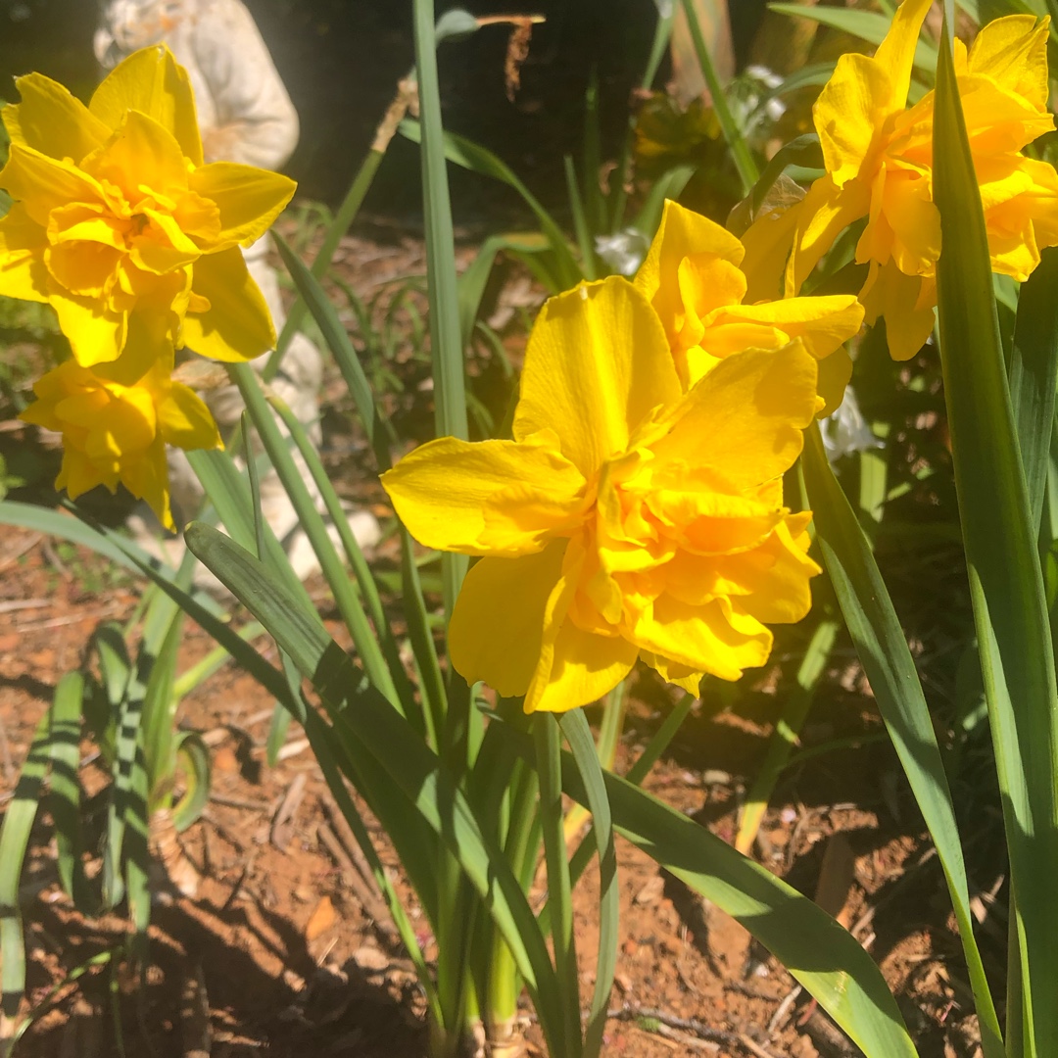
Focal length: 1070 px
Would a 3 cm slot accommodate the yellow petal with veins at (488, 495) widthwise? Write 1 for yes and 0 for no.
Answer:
1
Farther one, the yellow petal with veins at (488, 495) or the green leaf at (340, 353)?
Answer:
The more distant is the green leaf.
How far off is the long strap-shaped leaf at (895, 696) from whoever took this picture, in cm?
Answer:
It's roughly 24.0 cm from the lens.
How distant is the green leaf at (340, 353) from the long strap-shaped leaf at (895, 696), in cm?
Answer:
Around 15.5 cm.
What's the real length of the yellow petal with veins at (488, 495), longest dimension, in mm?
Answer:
I'd guess 35 mm.
